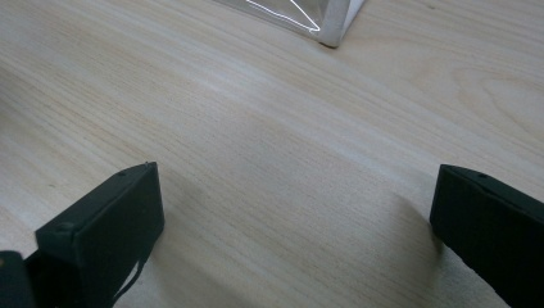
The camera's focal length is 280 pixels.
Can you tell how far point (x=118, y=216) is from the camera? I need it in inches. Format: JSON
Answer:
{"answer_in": 2.5}
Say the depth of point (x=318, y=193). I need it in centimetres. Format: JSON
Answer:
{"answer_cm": 10.2}
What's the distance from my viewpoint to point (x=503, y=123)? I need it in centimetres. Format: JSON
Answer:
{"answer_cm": 11.7}
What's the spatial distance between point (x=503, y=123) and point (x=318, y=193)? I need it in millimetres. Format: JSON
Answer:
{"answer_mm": 87}
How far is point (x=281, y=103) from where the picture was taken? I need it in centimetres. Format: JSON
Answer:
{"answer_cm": 12.1}
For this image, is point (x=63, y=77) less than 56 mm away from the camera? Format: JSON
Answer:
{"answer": false}
